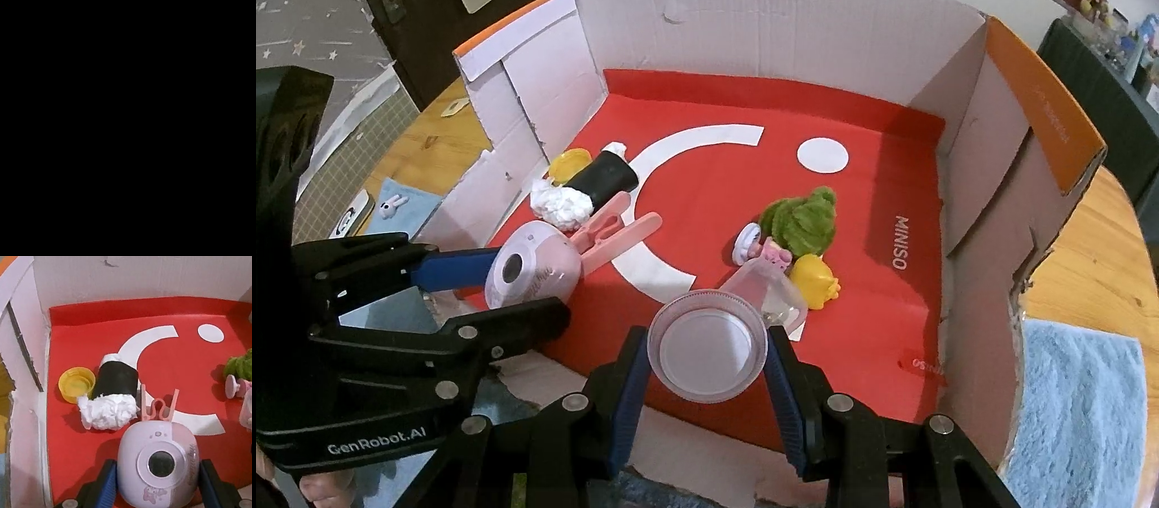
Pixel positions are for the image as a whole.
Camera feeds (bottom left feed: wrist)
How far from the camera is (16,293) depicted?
4.78 inches

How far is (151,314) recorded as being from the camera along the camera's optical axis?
23.7 centimetres

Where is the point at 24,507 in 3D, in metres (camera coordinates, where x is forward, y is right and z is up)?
(0.082, -0.053, -0.058)

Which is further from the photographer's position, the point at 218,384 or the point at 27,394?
the point at 218,384

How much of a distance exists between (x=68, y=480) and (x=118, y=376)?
0.271 feet

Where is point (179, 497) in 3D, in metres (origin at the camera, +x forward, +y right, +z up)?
(0.091, 0.025, -0.057)

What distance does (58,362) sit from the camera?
19.4cm

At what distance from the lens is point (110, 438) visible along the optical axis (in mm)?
146

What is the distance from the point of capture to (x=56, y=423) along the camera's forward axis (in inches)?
6.06

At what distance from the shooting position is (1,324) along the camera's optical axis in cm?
10.2

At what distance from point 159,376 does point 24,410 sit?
11.5 centimetres

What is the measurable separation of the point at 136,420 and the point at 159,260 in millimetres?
161

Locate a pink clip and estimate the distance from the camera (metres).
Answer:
(159, 409), 0.150 metres

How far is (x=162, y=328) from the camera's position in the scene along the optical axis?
23.0 centimetres

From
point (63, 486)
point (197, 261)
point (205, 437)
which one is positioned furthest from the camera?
point (197, 261)

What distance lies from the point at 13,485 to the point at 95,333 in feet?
0.56

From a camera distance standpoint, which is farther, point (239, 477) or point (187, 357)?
point (187, 357)

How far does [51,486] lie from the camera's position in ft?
0.40

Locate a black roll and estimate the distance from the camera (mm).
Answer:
(118, 378), 160 mm
